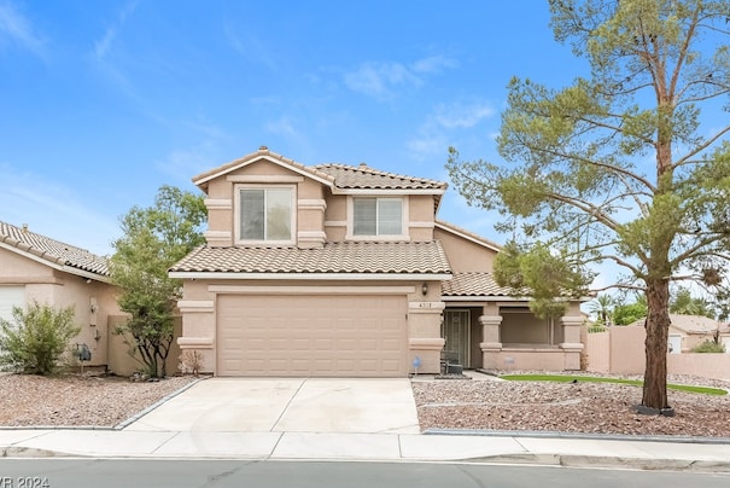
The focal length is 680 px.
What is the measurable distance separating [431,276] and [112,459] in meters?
10.3

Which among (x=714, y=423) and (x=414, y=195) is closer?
(x=714, y=423)

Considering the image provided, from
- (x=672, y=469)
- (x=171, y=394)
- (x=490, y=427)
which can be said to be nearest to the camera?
(x=672, y=469)

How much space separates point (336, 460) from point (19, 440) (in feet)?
17.2

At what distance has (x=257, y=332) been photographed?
18727 millimetres

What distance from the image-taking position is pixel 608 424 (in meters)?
11.9

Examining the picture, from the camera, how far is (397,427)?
12.0 m

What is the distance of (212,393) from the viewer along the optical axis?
15672mm

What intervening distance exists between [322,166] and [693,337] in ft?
142

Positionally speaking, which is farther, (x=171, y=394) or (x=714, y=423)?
(x=171, y=394)

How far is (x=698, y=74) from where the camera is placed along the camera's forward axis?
12.9 m

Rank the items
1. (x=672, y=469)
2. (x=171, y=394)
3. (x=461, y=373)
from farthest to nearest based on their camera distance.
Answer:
(x=461, y=373) > (x=171, y=394) > (x=672, y=469)

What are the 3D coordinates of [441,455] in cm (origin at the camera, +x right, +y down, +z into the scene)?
(111, 311, 994)

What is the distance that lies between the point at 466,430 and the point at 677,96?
7.58 metres

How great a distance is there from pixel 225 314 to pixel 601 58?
38.3 ft

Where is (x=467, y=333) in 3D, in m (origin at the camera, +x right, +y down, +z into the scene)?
(3.58, 3.14, 23.60)

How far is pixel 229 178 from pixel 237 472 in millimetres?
13295

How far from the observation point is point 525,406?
43.9 ft

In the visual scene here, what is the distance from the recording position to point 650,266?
11591 mm

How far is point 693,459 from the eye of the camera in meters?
9.75

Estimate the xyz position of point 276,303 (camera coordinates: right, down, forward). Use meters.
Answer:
(-2.45, 1.66, 18.80)

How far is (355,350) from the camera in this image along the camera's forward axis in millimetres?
18566

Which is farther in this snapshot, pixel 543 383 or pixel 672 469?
pixel 543 383
